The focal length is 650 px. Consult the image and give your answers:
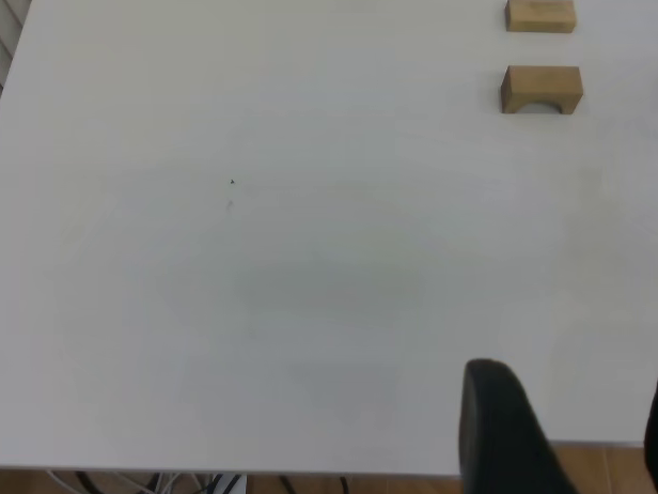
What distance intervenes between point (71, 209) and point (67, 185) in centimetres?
2.5

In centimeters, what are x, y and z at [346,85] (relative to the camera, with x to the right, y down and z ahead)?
(1.6, -15.1, 61.5)

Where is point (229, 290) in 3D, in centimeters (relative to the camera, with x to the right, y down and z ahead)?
(-7.9, 3.4, 52.0)

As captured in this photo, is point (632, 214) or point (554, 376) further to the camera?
point (632, 214)

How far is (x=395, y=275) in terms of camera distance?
522 millimetres

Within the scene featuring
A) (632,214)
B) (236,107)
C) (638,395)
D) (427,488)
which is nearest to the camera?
(638,395)

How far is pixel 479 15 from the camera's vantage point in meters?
0.651

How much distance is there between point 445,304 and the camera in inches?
20.06

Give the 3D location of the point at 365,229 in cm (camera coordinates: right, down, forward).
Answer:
(3.1, -1.5, 54.3)

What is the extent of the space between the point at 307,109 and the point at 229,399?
0.897 ft

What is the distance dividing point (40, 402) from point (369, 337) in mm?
246

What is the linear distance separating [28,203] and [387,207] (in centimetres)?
30.4

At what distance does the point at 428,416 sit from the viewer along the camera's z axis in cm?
46.9

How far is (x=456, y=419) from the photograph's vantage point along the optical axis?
1.535 feet

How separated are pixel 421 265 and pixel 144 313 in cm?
22.2

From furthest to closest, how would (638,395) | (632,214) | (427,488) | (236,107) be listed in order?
(427,488) → (236,107) → (632,214) → (638,395)

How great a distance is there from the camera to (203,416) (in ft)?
1.553

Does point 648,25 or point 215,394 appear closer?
point 215,394

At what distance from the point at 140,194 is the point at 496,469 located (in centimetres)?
51.8

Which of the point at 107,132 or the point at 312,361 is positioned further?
the point at 107,132

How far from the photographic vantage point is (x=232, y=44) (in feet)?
2.106

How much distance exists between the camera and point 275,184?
0.566 m

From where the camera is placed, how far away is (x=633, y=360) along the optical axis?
0.485m
